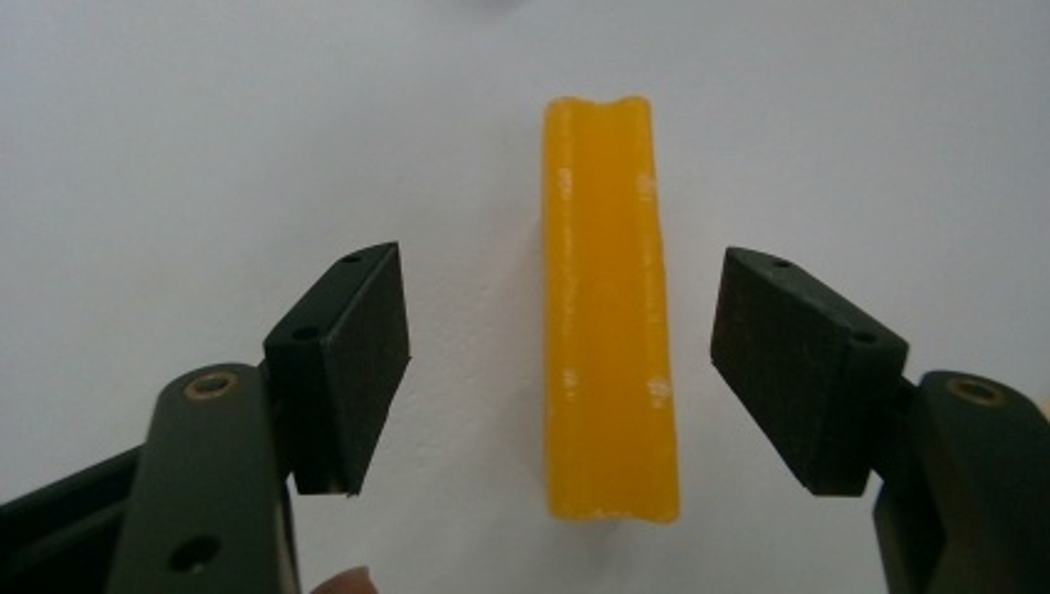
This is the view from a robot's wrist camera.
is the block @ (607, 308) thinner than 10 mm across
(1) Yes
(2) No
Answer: (2) No
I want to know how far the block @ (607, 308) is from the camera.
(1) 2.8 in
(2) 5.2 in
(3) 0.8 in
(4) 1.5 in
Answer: (2) 5.2 in
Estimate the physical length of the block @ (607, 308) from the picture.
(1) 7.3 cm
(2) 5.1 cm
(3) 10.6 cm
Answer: (3) 10.6 cm
